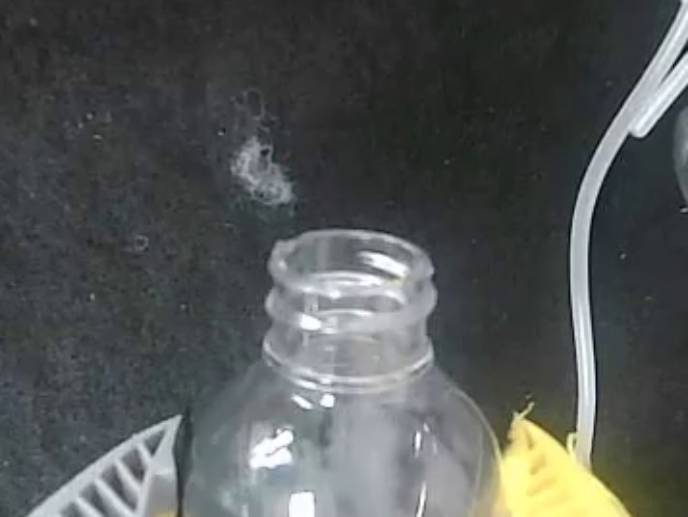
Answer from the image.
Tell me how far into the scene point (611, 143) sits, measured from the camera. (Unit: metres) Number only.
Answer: 0.18
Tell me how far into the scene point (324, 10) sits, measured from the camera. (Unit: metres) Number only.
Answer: 0.18
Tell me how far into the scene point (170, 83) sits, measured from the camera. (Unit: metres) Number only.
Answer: 0.18
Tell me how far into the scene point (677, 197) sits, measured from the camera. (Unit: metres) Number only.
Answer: 0.18
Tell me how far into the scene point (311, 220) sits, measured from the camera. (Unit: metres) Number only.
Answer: 0.18
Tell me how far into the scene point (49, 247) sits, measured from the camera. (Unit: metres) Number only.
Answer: 0.19
